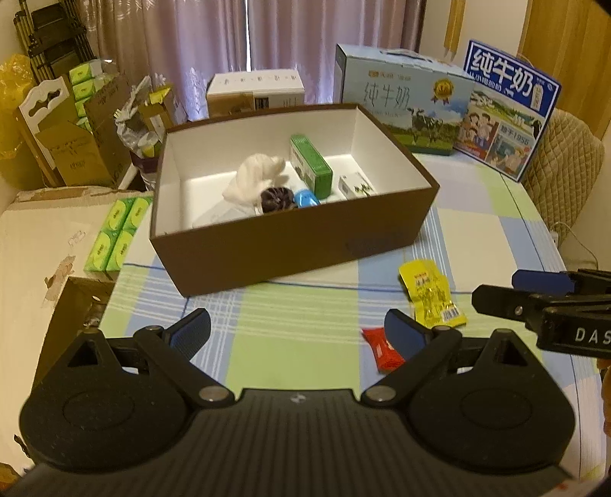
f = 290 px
i need the depth for the spot at pixel [332, 361]
In meters, please. Tell me briefly.

I'd say 0.302 meters.

Which is closer to the camera if you compare the spot at pixel [379, 11] and the spot at pixel [209, 105]? Tell me briefly.

The nearer one is the spot at pixel [209, 105].

What depth does the camera see the spot at pixel [497, 39] at, in meters? Tell me briefly.

0.475 meters, roughly.

Please tell me the depth of the spot at pixel [532, 215] as seen from the camera. In meters, please. Tell me briefly.

Looks like 0.467 meters.

